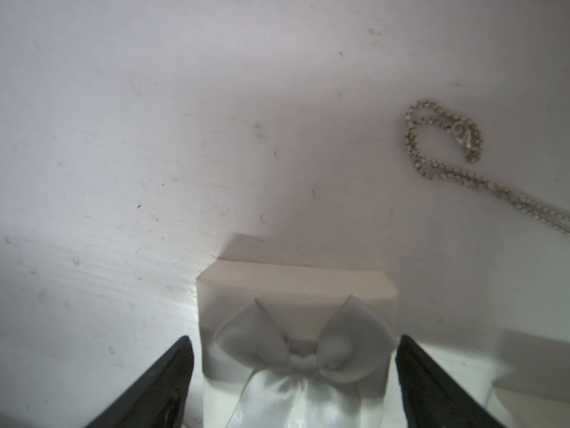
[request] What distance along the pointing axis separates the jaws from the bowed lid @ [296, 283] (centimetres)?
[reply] about 0.8 cm
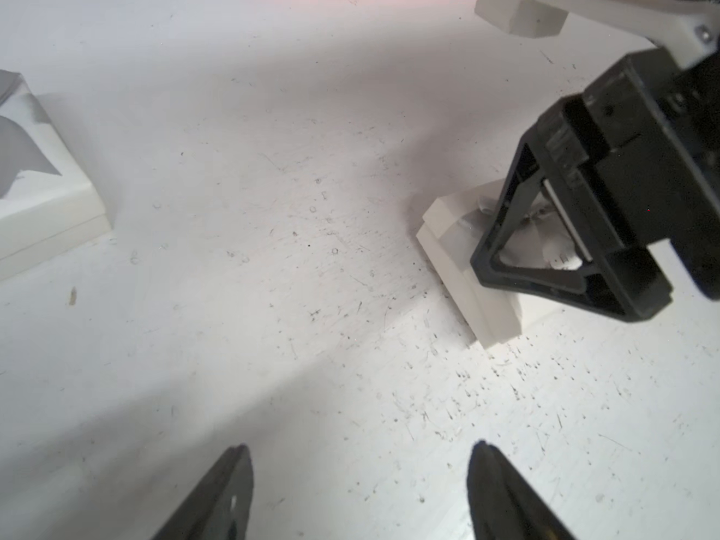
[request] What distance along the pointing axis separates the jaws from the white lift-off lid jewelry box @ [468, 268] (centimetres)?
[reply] about 10.5 cm
